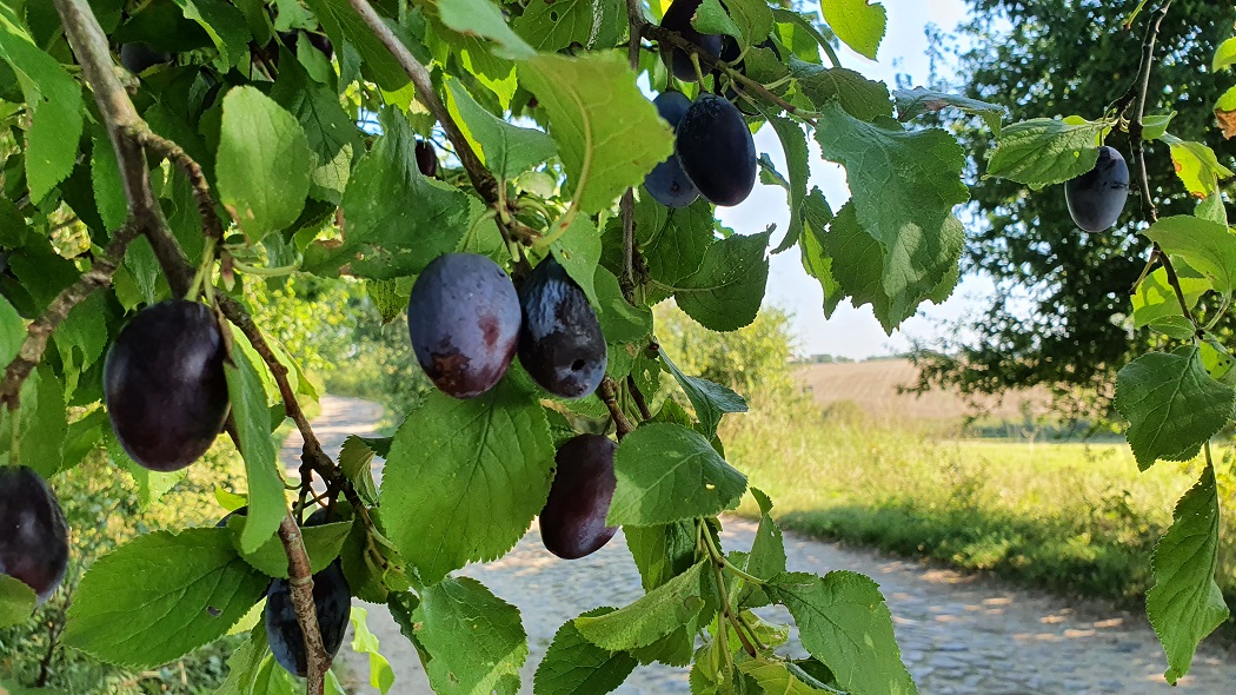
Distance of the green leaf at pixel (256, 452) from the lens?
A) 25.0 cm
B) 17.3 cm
A
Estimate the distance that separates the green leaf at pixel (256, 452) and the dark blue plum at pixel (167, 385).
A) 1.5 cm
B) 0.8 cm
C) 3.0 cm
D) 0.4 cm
C
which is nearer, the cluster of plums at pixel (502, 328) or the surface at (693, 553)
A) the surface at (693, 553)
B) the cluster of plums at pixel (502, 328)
B
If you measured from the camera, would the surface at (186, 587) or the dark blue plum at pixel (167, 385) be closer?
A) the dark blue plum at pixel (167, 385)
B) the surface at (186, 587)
A
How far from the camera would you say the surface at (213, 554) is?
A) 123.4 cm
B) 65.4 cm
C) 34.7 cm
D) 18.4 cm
C
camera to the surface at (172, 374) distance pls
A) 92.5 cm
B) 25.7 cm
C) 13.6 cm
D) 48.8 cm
B
